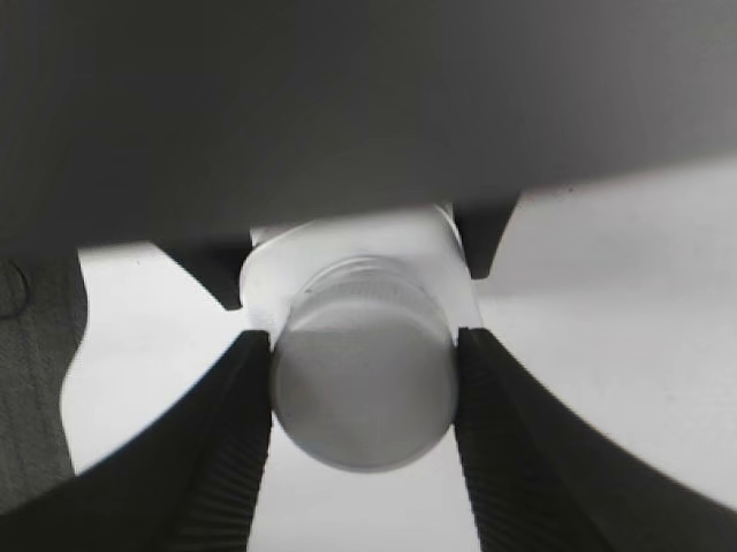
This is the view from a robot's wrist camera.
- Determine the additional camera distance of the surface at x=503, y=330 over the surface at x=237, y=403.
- Approximately 15.1 cm
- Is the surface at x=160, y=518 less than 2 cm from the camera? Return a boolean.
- False
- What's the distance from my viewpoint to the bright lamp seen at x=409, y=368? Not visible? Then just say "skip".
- skip
